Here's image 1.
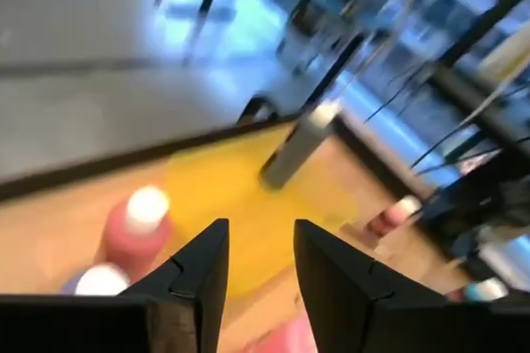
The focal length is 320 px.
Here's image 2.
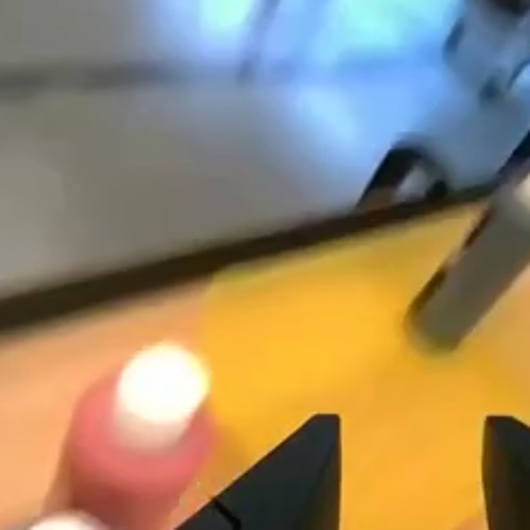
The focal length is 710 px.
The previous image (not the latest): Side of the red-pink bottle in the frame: left.
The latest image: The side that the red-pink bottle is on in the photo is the left.
